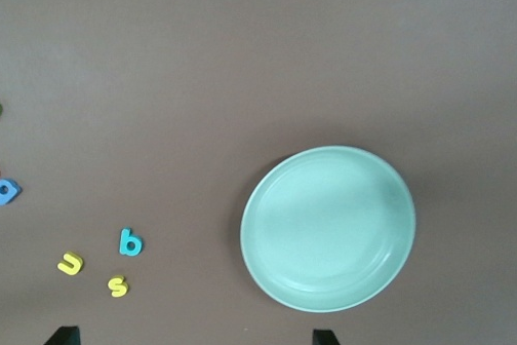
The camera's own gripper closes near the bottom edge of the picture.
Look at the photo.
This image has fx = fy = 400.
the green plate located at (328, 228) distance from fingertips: 331 millimetres
